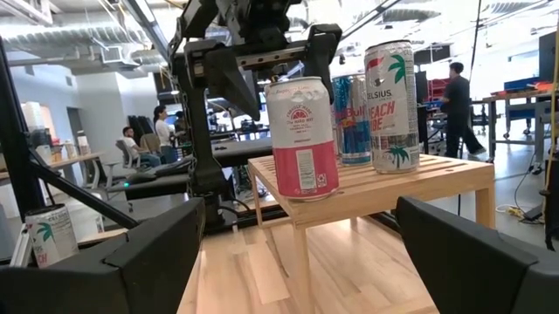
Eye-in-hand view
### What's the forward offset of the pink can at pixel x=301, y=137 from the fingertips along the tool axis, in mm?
Roughly 165 mm.

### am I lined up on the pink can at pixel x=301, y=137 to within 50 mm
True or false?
True.

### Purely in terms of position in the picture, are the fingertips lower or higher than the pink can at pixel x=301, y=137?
Lower.

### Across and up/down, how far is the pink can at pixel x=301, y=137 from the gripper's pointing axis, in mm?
Right: 12 mm and down: 20 mm.

